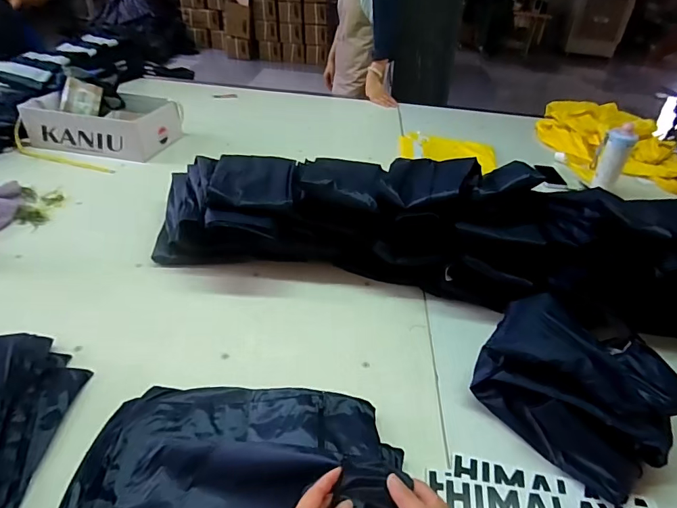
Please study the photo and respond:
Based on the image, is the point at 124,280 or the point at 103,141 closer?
the point at 124,280

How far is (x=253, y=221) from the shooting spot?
82.7 cm

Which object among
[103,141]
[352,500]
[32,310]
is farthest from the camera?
[103,141]

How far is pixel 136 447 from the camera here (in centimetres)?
57.1

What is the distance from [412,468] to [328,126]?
1.385m

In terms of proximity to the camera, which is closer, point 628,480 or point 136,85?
point 628,480

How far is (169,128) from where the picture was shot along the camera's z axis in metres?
1.398

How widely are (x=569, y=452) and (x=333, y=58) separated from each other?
218.7 centimetres

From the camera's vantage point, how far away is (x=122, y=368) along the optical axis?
719mm

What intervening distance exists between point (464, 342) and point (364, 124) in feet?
3.785

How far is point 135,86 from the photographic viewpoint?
6.342 ft

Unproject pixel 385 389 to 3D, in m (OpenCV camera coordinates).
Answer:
(0.082, 0.226, 0.703)

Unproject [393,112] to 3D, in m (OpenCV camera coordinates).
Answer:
(0.247, -0.614, 1.816)

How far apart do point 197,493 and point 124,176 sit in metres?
0.948

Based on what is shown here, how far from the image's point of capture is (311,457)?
512 millimetres

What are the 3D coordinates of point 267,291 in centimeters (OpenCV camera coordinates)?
(-13.6, 7.5, 85.7)

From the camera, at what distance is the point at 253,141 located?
154.4 centimetres

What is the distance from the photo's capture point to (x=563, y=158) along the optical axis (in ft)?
4.851

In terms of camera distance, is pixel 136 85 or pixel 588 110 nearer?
pixel 588 110

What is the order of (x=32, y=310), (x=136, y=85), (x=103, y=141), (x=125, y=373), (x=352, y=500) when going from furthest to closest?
1. (x=136, y=85)
2. (x=103, y=141)
3. (x=32, y=310)
4. (x=125, y=373)
5. (x=352, y=500)

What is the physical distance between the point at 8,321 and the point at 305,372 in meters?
0.508

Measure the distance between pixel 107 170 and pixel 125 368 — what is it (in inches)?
29.63

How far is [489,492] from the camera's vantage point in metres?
0.564
